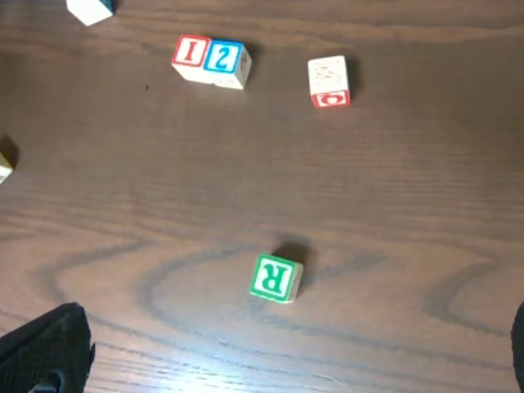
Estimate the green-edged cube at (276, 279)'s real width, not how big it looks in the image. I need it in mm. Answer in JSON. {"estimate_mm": 32}
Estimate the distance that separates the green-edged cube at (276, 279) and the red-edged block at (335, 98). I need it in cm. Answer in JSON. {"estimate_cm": 14.9}
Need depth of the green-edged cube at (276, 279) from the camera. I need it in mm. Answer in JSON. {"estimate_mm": 312}
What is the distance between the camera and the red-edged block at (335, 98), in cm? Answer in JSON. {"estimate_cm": 35.1}
